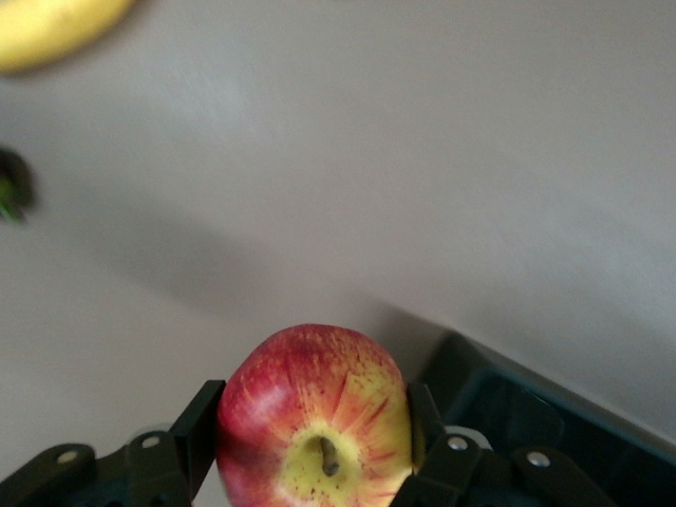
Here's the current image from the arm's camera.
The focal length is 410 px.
how far away is the surface at (508, 373) from the camera in this shot
I need it in centimeters.
The depth is 26.0 cm.
What's the additional depth of the surface at (431, 281) compared with the surface at (562, 401), in centimeters?
8.8 cm behind.
What's the range from the camera to the surface at (537, 259), in centimeters?
About 34.7 cm from the camera.
Estimate how far from the lens the surface at (449, 135) is. I need it in centimeters.
Close to 33.3 cm.
